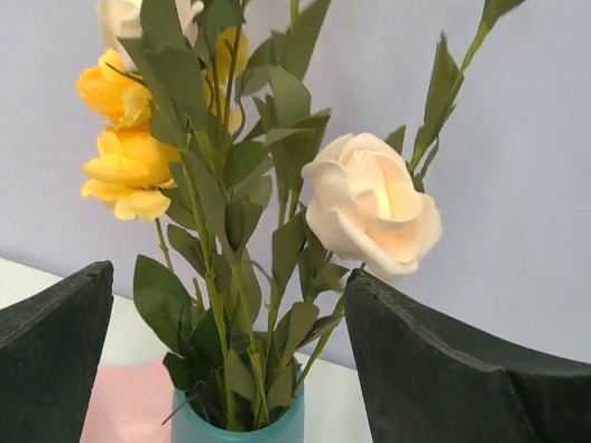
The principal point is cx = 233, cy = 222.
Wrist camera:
Q: What translation, in inches, carries the fingertip point onto the yellow flower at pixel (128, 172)? Express it along the camera axes: x right, y down, z forward.
A: (-2.0, -1.7, 2.8)
Q: In inches, what are the coordinates of the cream bloom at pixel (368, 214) in a camera-aligned frame (x right, y down, z forward) whose origin is the gripper's fingertip point?
A: (2.0, -0.8, 0.2)
